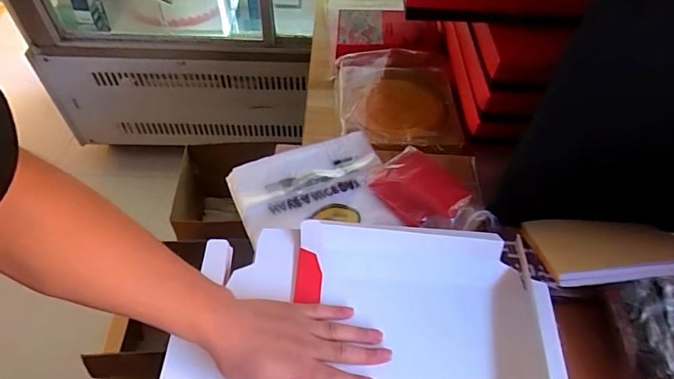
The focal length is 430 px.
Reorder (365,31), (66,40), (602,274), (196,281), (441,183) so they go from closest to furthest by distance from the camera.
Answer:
1. (196,281)
2. (602,274)
3. (441,183)
4. (365,31)
5. (66,40)

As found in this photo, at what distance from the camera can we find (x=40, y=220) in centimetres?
28.1

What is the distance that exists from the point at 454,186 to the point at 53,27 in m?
1.256

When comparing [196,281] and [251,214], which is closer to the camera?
[196,281]

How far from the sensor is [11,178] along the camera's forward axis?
0.884 ft

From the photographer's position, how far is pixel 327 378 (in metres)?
0.396

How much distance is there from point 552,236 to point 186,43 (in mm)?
1176

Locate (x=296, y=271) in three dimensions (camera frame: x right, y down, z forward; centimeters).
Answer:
(-4.5, 9.2, 47.9)

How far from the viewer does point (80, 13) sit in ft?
4.403

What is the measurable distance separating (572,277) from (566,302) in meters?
0.067

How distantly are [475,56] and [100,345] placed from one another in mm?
872

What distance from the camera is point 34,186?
10.97 inches

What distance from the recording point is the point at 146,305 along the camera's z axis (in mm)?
341

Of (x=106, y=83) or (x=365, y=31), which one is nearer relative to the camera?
(x=365, y=31)

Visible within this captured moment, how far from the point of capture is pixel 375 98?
689mm

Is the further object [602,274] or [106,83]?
[106,83]

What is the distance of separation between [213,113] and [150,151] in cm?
34.2

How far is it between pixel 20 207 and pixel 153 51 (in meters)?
1.165

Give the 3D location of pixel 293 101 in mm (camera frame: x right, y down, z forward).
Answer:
(-143, -292, 1414)

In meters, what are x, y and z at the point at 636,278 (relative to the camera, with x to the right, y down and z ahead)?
(0.290, 0.086, 0.413)

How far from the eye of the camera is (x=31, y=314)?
31.62 inches

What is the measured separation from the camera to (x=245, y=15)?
164.8cm

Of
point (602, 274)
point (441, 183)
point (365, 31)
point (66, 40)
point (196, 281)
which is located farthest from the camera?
point (66, 40)
